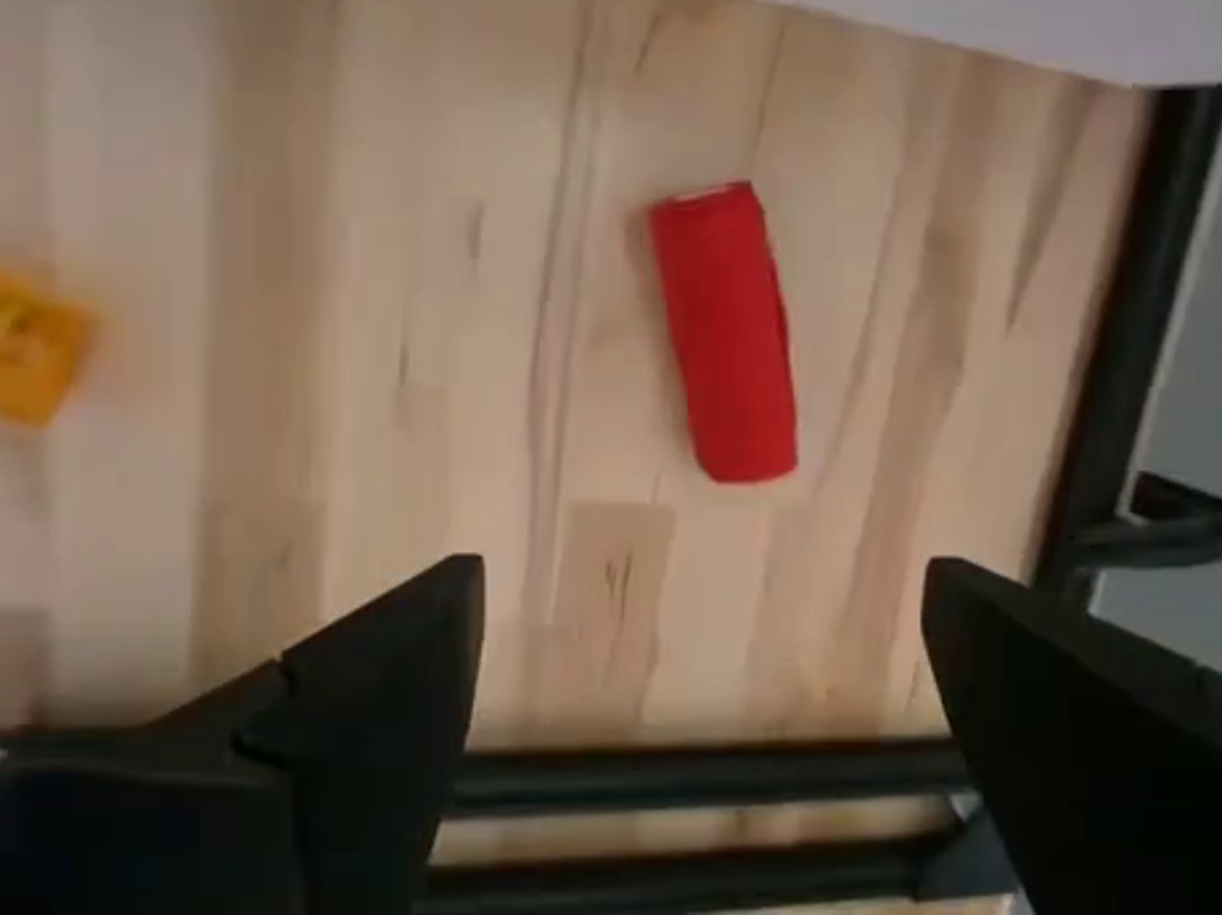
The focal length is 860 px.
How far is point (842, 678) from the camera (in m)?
0.378
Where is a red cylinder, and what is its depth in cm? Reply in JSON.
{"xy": [728, 337], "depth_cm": 30.1}
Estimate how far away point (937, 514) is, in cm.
37.1
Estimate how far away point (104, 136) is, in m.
0.255
